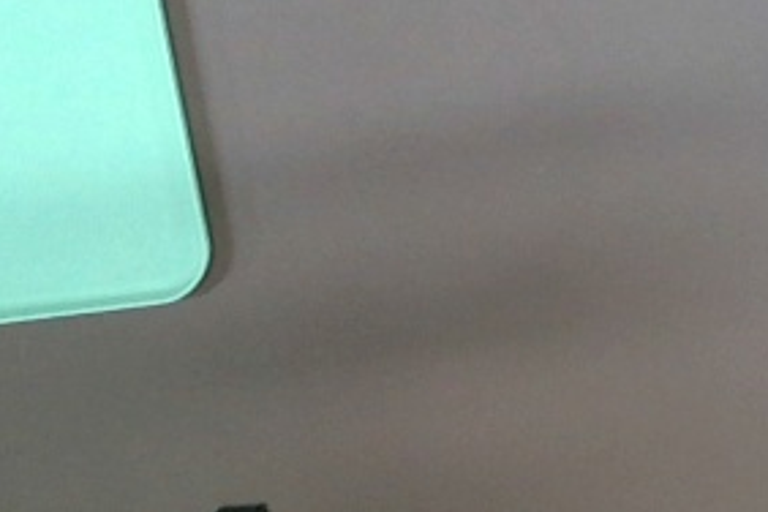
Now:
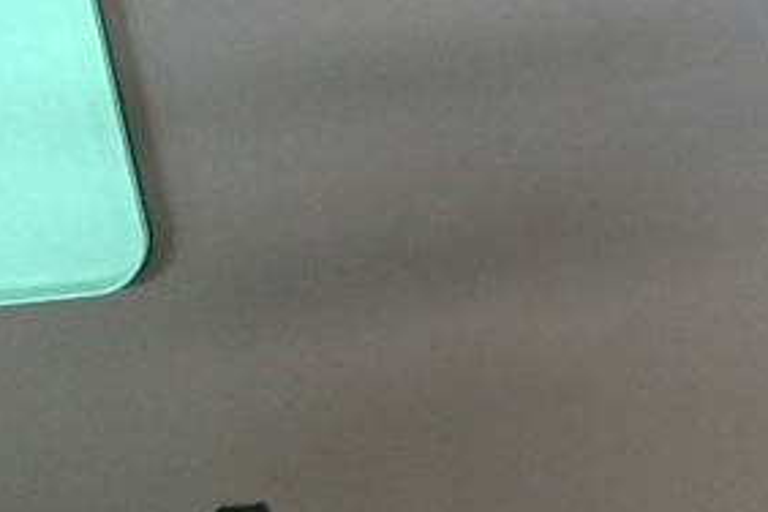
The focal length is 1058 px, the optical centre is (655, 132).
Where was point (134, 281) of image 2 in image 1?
[195, 291]
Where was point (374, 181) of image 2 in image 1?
[423, 192]
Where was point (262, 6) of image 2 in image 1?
[320, 29]
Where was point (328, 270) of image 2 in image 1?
[378, 279]
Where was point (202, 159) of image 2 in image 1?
[261, 174]
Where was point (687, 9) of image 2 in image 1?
[716, 25]
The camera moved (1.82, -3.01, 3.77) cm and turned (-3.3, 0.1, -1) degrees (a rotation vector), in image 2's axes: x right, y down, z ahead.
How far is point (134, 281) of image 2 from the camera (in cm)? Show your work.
Match in image 1: (195, 291)
Lens distortion: small
Corrected for the turn = (195, 291) rotated by (3.3, -0.1, 1) degrees = (194, 221)
Parallax in x = 194 - 134 = 60 px
Pixels from centre = 194 - 655 = -461 px
Depth = (focal length * move right - pixels from centre * move ahead) / parallax = (1058 * 1.82 - (-461) * 3.77) / 60 = (1925.56 - (-1737.97)) / 60 = 3663.53 / 60 = 61.1 cm
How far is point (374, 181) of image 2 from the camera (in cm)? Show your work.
Match in image 1: (423, 192)
Lens distortion: small
Corrected for the turn = (423, 192) rotated by (3.3, -0.1, 1) degrees = (421, 127)
Parallax in y = 127 - 181 = -54 px
Pixels from centre = 127 - 132 = -5 px
Depth = (focal length * move down - pixels from centre * move ahead) / parallax = (1058 * (-3.01) - (-5) * 3.77) / (-54) = (-3184.58 - (-18.85)) / (-54) = -3165.73 / (-54) = 58.6 cm
